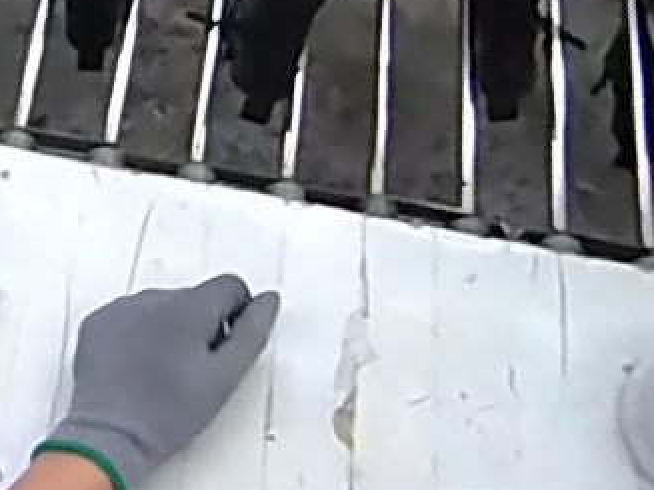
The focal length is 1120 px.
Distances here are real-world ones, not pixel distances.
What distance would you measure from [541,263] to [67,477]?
0.31 m

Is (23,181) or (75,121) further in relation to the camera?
(75,121)

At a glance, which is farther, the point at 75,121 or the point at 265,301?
the point at 75,121

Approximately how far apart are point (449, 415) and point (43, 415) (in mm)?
221

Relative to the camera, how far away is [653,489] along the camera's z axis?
63.8 centimetres

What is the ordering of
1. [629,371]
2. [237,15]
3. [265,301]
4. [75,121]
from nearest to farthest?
[265,301]
[629,371]
[237,15]
[75,121]

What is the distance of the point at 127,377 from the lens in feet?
1.82

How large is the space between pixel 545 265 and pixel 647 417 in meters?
0.10

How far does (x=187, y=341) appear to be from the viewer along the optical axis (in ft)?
1.85

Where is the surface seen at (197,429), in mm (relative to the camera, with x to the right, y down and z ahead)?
(-65, 92, 561)

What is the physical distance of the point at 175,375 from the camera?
557 mm

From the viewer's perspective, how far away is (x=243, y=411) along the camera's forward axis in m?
0.61

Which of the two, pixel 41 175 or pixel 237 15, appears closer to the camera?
pixel 41 175

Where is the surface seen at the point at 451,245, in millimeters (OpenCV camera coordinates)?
(69, 0, 678)

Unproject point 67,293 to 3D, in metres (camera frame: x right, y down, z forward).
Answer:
(-0.146, 0.027, 0.617)

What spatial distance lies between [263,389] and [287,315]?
0.05 metres

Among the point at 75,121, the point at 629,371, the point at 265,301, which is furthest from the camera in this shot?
the point at 75,121

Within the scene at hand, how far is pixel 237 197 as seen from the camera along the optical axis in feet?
2.18

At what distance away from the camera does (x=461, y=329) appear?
65.8cm

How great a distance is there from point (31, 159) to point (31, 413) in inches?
6.12

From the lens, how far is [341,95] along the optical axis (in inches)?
36.89

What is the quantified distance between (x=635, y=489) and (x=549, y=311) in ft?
0.34

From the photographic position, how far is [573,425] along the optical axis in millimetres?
647
